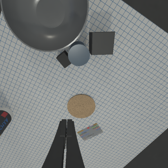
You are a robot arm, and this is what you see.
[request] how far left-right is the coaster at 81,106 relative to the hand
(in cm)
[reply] Approximately 3.5 centimetres to the right.
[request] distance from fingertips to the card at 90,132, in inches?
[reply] The fingertips are 14.2 inches from the card at 90,132.
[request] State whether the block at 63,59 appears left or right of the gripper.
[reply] Pretty sure it's left.
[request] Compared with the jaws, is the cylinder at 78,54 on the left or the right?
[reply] Pretty sure it's right.
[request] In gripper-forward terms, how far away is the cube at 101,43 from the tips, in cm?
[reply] 17.7 centimetres more.
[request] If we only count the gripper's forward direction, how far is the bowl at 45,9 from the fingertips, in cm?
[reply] 22.6 centimetres ahead.
